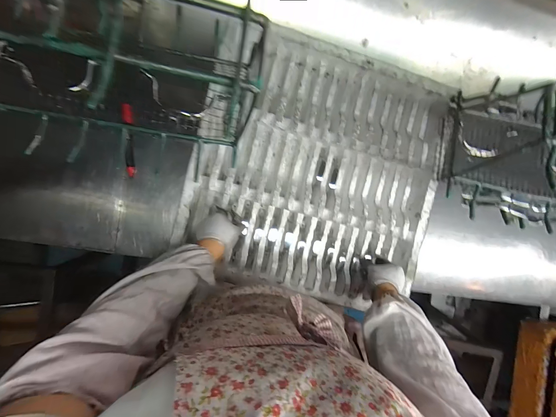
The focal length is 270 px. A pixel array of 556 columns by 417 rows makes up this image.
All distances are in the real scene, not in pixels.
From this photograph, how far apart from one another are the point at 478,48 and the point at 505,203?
1.851 ft

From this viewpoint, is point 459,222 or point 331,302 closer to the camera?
point 331,302

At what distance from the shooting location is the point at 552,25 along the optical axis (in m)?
0.73

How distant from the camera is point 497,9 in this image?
72.7 cm

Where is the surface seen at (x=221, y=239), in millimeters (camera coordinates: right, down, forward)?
(-95, 53, 464)

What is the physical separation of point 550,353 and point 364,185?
64.4 cm

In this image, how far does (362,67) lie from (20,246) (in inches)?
51.38

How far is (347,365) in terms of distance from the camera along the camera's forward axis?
0.749 feet

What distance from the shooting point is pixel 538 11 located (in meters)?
0.74

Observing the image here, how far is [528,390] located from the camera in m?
0.72

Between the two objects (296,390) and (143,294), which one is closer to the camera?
(296,390)

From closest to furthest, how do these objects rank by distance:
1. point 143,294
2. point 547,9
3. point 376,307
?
point 143,294 → point 376,307 → point 547,9

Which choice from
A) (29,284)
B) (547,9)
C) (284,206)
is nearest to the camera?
(284,206)

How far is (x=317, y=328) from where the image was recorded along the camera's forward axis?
28.5 cm

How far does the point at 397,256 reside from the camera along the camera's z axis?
0.66 metres

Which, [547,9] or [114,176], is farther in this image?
[547,9]

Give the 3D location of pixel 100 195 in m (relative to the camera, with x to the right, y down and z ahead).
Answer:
(-0.405, -0.030, 0.628)

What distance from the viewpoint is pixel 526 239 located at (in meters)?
0.76

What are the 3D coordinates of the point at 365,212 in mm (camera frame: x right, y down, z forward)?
(193, 8, 605)

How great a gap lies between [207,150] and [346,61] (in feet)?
1.16

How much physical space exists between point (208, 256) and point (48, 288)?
54.1 cm

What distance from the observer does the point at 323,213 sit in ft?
1.96

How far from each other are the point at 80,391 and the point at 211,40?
573mm
